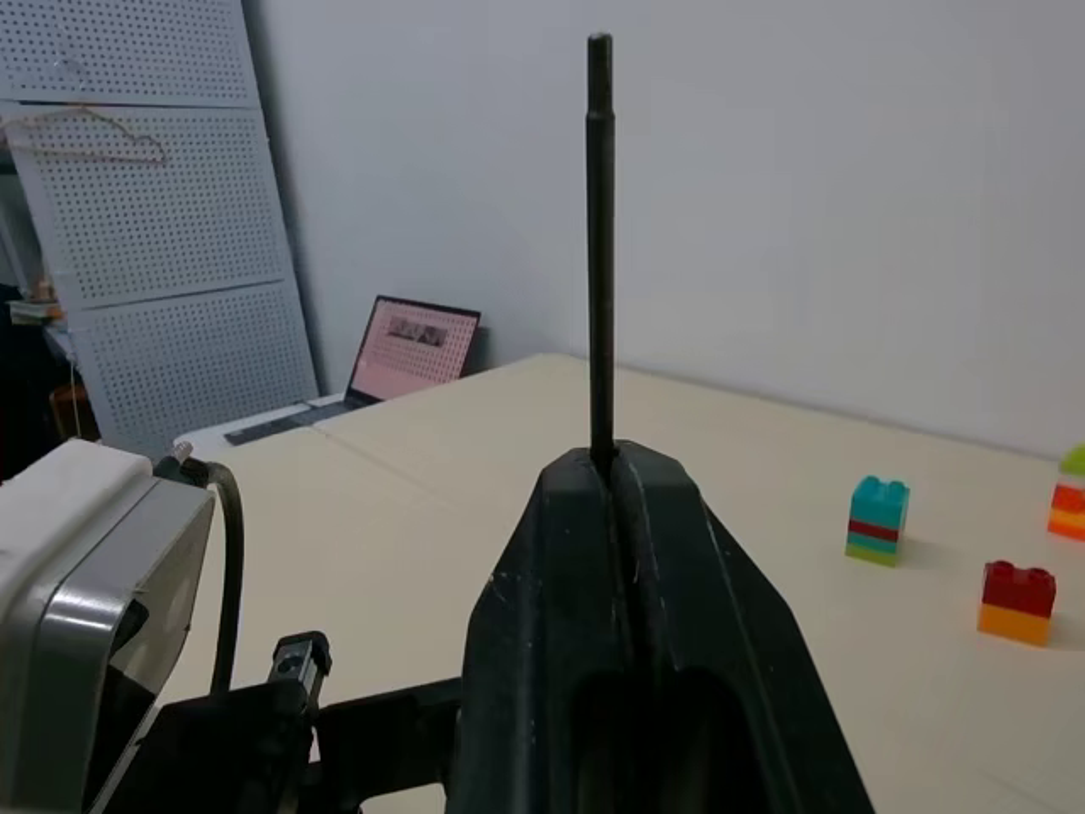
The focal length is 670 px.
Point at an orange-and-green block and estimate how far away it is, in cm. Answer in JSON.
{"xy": [879, 501], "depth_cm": 42.8}
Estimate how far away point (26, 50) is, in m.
1.125
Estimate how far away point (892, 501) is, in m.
0.426
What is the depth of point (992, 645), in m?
0.363
